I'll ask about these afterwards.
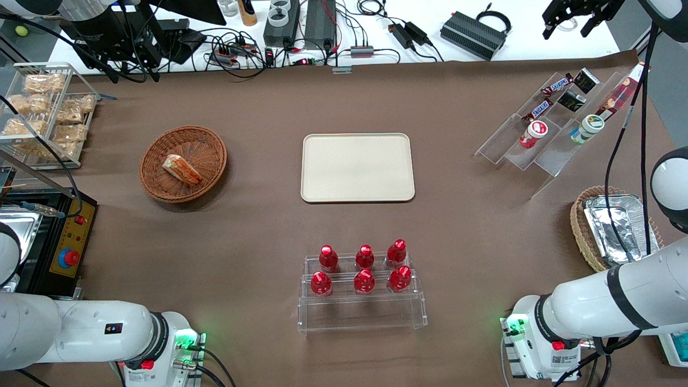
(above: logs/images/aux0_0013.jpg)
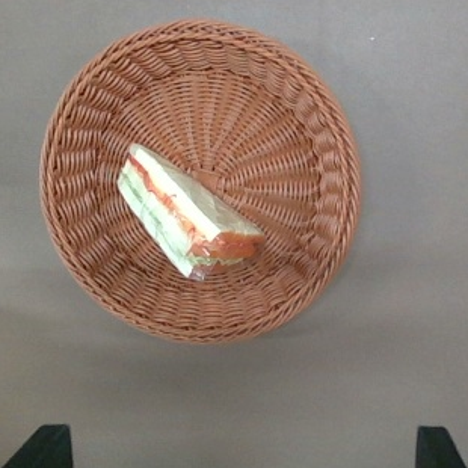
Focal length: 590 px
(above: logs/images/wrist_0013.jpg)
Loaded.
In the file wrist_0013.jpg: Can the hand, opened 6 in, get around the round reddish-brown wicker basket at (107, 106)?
no
